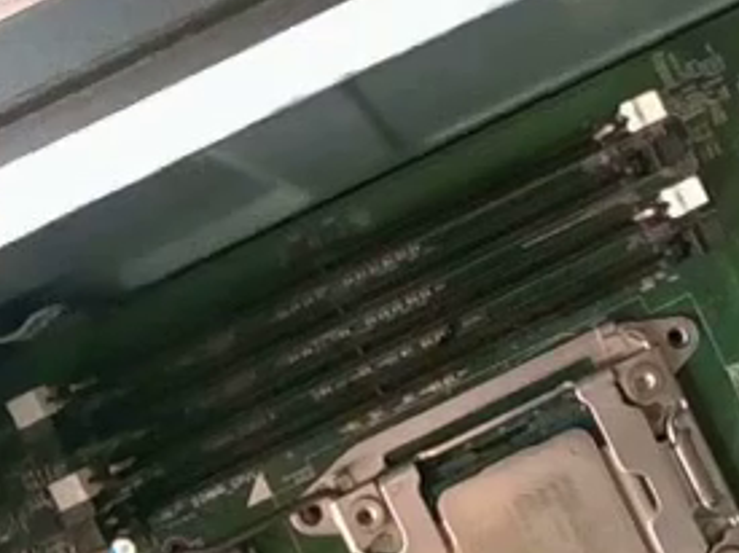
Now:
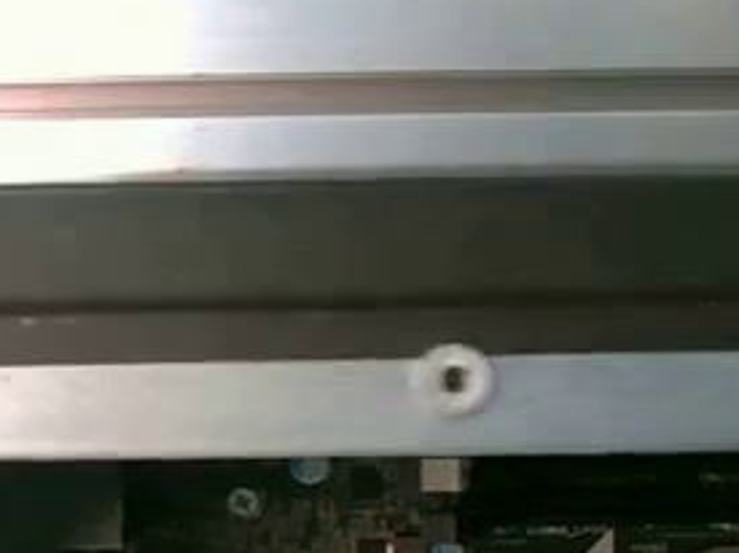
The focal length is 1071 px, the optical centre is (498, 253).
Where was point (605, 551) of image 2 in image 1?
[264, 492]
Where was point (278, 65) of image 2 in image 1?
out of view
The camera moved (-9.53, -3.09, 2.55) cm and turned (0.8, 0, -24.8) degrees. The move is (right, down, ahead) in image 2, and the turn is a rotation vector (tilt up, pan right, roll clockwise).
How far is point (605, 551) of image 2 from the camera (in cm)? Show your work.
Same point in image 1: (264, 492)
Lens distortion: small
Corrected for the turn = (264, 492) rotated by (-0.8, 0, 24.8) degrees = (181, 387)
Disparity in x = 181 - 605 = -424 px
Pixels from centre = 181 - 498 = -317 px
Depth = (focal length · move right - pixels from centre · move ahead) / disparity = (1071 · (-9.53) - (-317) · 2.55) / (-424) = (-10206.63 - (-808.35)) / (-424) = -9398.28 / (-424) = 22.2 cm
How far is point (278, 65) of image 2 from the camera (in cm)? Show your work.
Same point in image 1: out of view, so can't triangulate
Depth ≈ 24.8 cm
